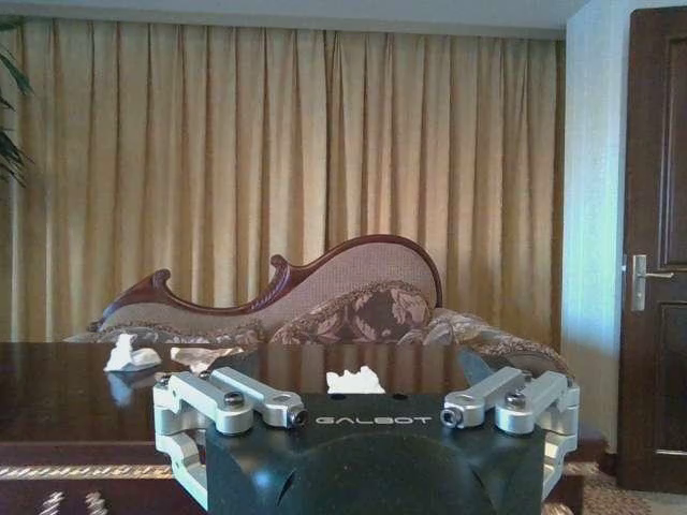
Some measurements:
**Is the point at (415, 287) nearer than 4.1 meters to the camera or not?
a. Yes
b. No**
a

**From the camera, how far is the point at (477, 341)?
a. 2.21 meters
b. 1.36 meters**
b

**depth of the point at (157, 50)
a. 3.55 meters
b. 2.52 meters**
b

**Calculate the distance from the point at (430, 27) to the point at (519, 73).
a. 1.09 meters
b. 1.79 meters
c. 0.66 meters
d. 0.40 meters**
c

**At what distance from the camera does the point at (430, 27) appear?
a. 2.49 meters
b. 5.38 meters**
a

